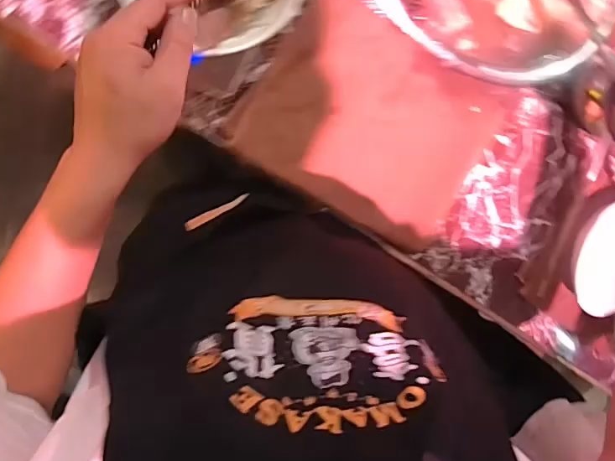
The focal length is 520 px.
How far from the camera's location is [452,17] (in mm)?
572

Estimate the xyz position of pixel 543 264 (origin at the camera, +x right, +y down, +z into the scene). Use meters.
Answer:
(0.349, 0.054, 0.706)

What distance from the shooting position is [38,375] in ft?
1.116

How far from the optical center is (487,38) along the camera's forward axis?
0.587 meters

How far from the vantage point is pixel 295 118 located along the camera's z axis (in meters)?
0.574

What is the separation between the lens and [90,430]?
0.251m

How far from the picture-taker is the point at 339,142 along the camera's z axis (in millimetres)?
593

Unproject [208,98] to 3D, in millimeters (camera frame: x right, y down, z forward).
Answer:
(-108, -145, 549)

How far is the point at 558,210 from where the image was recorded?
687 millimetres

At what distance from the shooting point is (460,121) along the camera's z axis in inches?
24.09

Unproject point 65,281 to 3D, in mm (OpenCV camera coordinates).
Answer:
(-164, 37, 325)

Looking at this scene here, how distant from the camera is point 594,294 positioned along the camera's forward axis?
0.670 metres
